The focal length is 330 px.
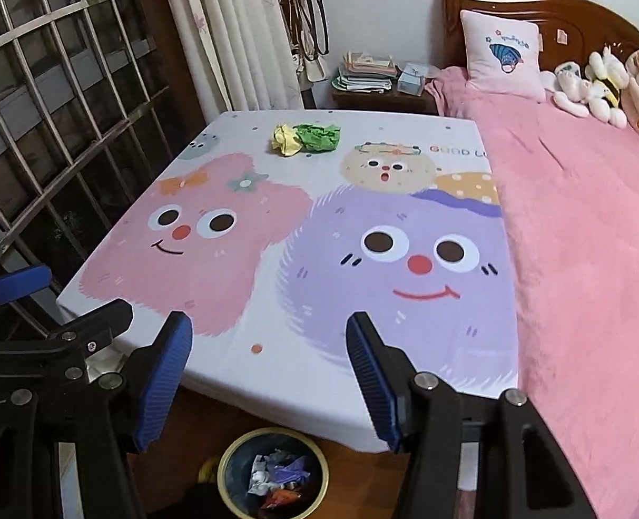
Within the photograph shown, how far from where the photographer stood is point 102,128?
71.8cm

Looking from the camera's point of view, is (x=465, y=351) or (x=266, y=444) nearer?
(x=465, y=351)

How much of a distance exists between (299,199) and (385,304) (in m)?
0.24

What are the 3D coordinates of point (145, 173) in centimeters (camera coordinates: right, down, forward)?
(-55.9, -27.5, 91.5)

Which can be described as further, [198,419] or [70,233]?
[198,419]

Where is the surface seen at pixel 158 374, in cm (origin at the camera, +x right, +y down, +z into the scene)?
(-4.6, 3.5, 8.3)

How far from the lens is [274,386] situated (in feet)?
1.10

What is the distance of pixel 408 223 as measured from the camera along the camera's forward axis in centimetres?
47.7

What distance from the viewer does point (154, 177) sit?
0.96 meters

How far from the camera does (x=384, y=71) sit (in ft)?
4.05

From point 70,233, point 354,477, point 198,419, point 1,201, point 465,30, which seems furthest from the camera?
point 465,30

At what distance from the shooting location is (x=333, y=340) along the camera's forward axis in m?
0.37

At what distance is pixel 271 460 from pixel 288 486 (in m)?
0.10

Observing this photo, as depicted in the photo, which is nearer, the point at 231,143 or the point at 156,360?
the point at 156,360

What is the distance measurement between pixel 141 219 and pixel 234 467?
61.2cm

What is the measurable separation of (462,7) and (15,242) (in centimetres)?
185.7

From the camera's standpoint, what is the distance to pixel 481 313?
1.193ft

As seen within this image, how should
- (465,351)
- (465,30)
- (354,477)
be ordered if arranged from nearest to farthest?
(465,351) < (354,477) < (465,30)

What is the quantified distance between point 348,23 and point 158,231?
146.0cm

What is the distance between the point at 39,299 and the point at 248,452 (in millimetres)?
665

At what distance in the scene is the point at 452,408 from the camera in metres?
0.07

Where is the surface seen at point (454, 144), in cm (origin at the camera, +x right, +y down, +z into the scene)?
(29.3, -23.3, 61.5)

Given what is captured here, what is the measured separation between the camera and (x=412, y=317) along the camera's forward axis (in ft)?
1.23
